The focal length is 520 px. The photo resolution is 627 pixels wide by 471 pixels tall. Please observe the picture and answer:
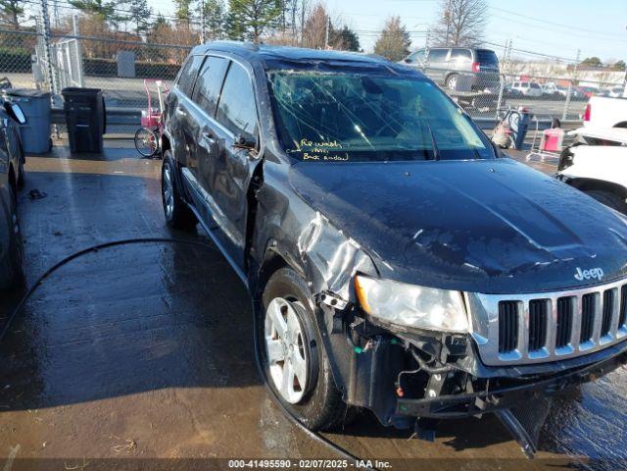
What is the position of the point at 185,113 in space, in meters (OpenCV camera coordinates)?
(-1.22, -1.17, 4.99)

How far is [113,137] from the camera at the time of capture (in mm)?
11695

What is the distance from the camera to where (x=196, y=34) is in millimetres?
21578

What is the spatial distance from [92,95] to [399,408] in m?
9.15

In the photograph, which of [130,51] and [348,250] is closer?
[348,250]

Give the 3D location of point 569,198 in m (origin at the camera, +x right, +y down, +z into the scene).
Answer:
(1.50, -0.21, 3.05)

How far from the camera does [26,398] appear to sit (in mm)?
3004

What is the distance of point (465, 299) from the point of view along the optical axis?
219 cm

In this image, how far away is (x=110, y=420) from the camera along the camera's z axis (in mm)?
2854

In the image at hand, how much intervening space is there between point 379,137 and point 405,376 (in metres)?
1.80

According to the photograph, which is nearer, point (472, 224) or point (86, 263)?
point (472, 224)

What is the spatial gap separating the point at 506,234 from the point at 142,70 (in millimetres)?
20520

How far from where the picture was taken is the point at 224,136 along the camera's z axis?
388 centimetres

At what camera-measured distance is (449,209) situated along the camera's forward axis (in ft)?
8.63

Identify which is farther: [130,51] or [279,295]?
[130,51]

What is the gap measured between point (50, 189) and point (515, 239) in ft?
22.1

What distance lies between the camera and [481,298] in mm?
2188

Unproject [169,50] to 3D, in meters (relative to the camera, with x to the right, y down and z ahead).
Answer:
(-5.30, -6.81, 19.27)

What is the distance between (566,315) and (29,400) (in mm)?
2894

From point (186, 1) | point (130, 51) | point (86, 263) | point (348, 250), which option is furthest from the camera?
point (186, 1)

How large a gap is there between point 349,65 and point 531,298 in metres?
2.49

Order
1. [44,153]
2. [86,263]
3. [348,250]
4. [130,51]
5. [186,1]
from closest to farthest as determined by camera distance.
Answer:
[348,250]
[86,263]
[44,153]
[130,51]
[186,1]

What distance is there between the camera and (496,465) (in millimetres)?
2725
